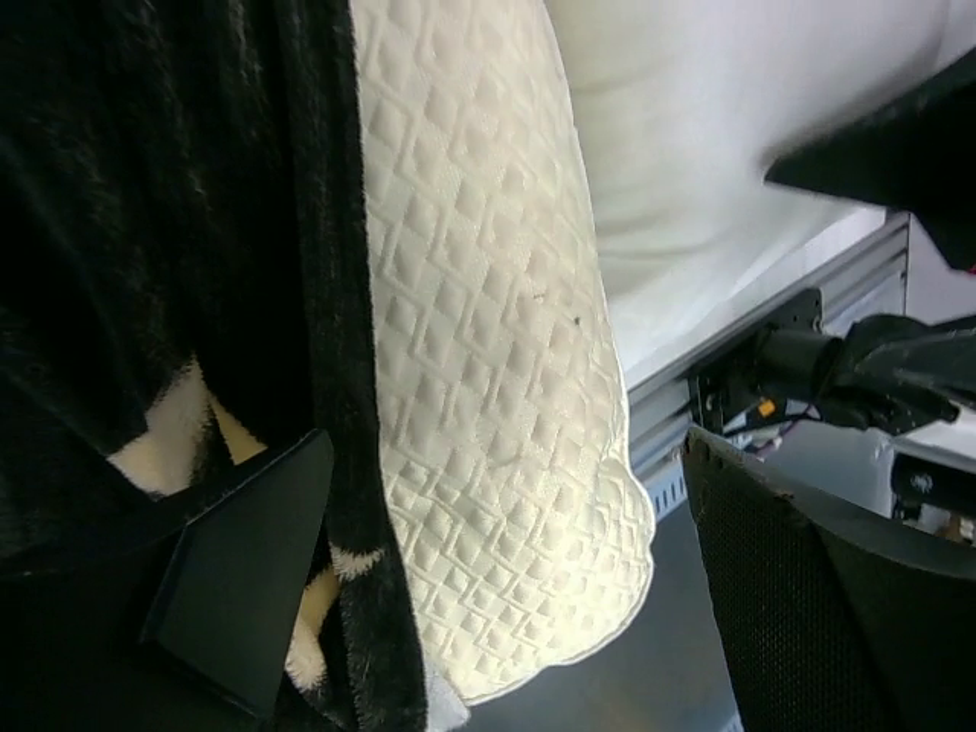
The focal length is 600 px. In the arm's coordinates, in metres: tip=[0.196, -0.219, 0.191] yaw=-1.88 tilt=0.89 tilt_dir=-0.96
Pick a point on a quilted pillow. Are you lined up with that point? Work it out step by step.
Quilted pillow: at (488, 383)
Going straight down, the gripper lands at: (411, 404)
Gap right in the picture ≈ 0.024 m
Gap up in the picture ≈ 0.004 m
Picture right, in the arm's axes = (cos(yaw), sin(yaw)) = (cos(-1.88), sin(-1.88)) = (-0.304, -0.953)
Picture up, in the arm's axes = (-sin(yaw), cos(yaw)) = (0.953, -0.304)
Move = gap right · picture right + gap up · picture up = 0.024 · (-0.304, -0.953) + 0.004 · (0.953, -0.304) = (-0.003, -0.024) m
New position = tip + move = (0.196, -0.219) + (-0.003, -0.024) = (0.193, -0.243) m
Length of the move = √((-0.003)² + (-0.024)²) = 0.024 m
Lined up (within 0.02 m)? 0.024 ≥ 0.02, so no
